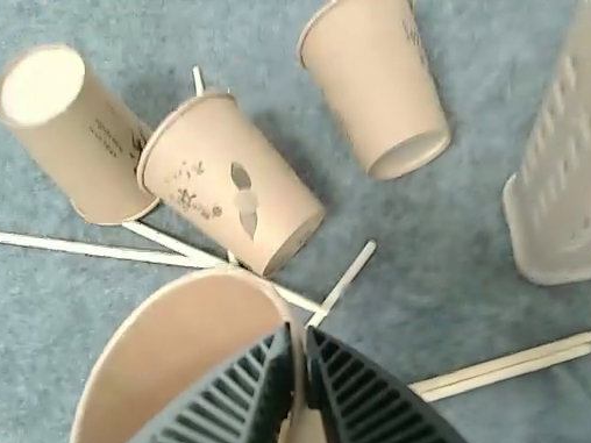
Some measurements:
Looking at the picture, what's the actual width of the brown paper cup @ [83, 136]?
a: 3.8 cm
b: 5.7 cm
b
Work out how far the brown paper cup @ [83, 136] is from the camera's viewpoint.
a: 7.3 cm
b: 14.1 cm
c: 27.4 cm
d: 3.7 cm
c
